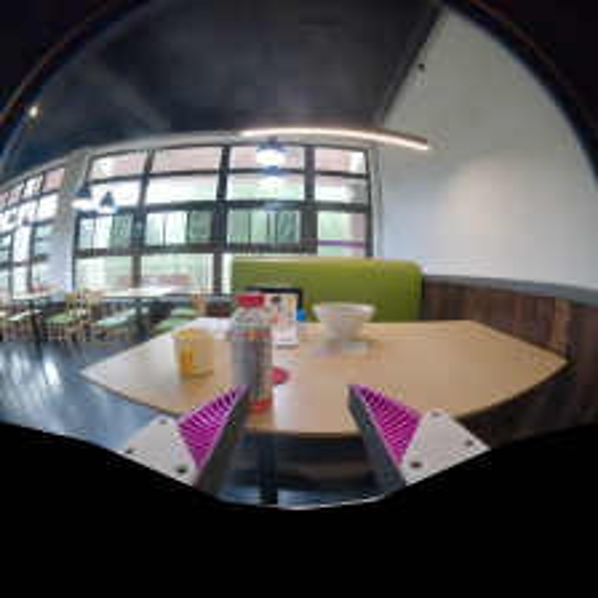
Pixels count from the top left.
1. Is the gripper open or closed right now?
The gripper is open.
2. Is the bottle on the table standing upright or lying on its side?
The bottle is standing upright.
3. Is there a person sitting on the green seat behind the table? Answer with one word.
No
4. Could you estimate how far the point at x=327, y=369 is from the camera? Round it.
around 48 centimetres
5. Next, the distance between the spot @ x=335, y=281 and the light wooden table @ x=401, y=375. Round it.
around 107 centimetres
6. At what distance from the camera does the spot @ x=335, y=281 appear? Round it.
around 148 centimetres
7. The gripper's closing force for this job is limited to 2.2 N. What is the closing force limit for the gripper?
2.2 N
